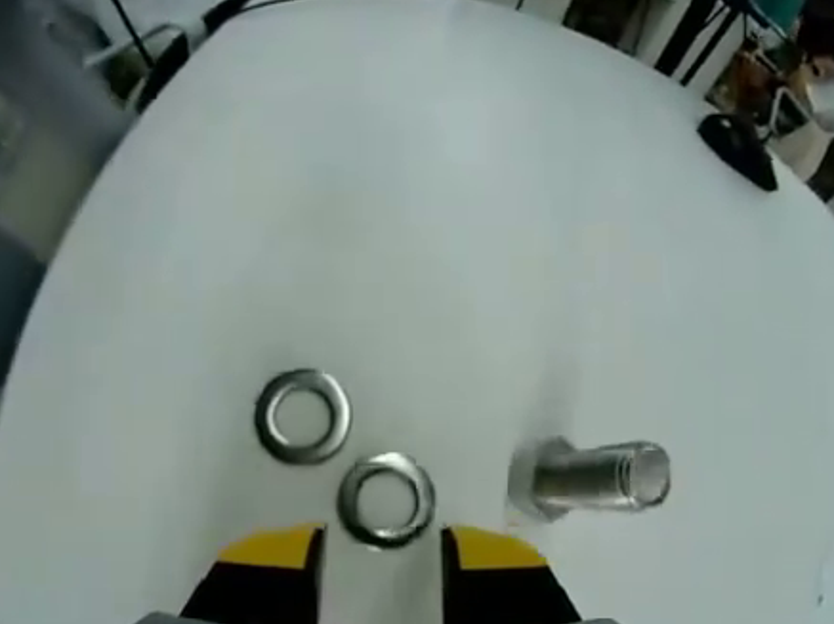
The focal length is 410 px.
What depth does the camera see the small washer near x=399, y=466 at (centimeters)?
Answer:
14.1
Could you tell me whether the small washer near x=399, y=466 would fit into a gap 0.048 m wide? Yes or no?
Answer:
yes
